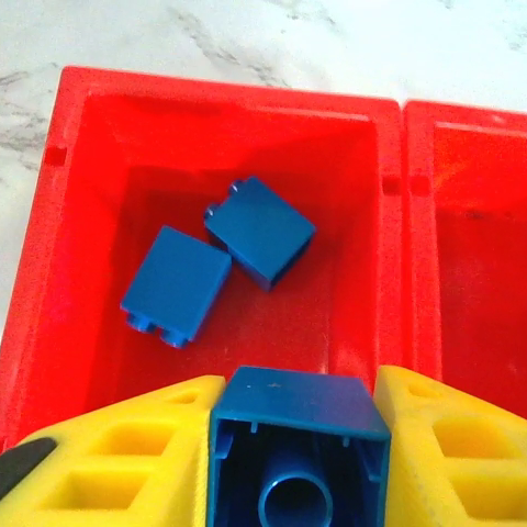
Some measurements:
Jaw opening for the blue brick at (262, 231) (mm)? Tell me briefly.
I'd estimate 40 mm.
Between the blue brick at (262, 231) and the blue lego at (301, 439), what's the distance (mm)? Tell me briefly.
115 mm
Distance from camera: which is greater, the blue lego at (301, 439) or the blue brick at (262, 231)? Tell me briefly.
The blue brick is the more distant one.
